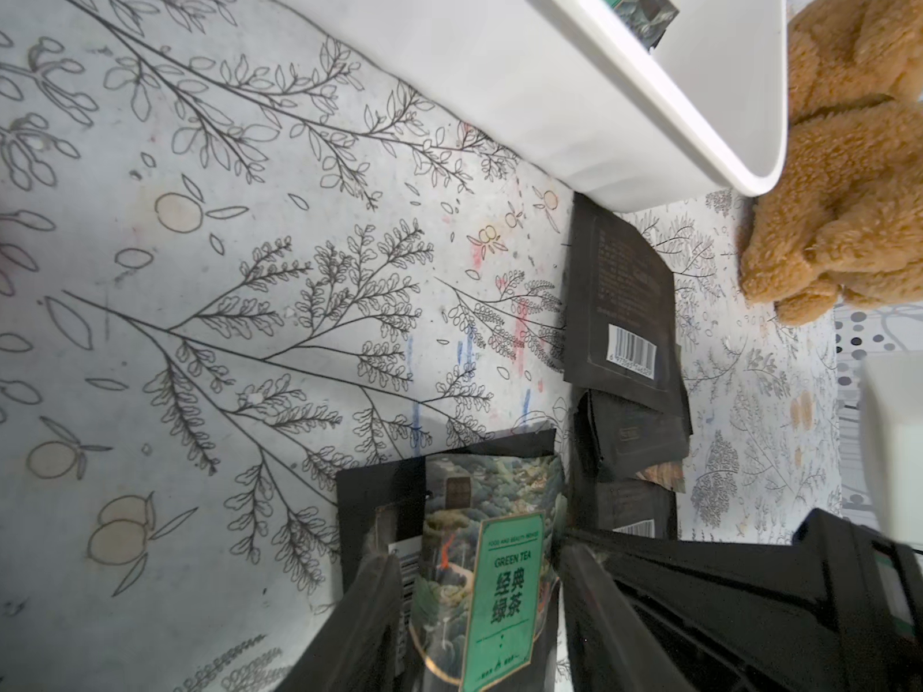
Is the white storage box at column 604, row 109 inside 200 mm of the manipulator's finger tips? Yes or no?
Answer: Yes
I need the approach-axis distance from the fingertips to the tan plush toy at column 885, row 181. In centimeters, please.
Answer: 21.3
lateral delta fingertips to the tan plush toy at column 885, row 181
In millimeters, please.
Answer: right: 271
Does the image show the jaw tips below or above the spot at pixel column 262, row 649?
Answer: Above
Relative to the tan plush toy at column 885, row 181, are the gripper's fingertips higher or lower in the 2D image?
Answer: Lower
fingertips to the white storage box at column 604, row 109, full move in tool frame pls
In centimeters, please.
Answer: right: 3.9, up: 9.5, forward: 7.1
